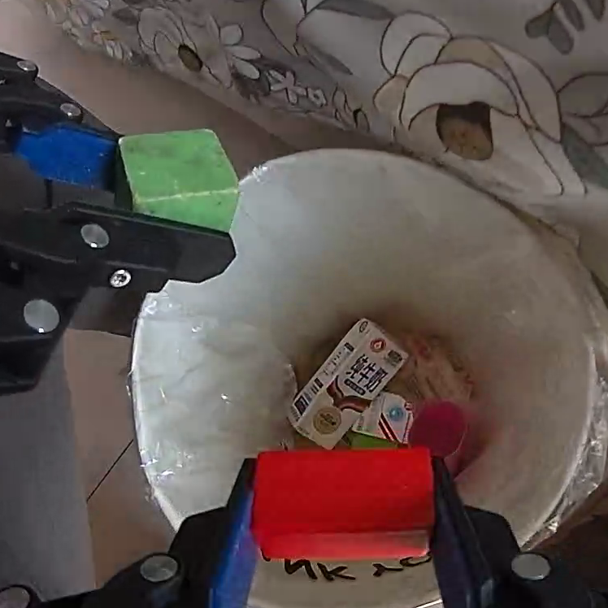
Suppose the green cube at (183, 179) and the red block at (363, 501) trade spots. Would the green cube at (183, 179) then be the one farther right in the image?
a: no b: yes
b: yes

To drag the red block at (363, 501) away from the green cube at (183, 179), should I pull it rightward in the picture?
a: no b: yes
b: yes

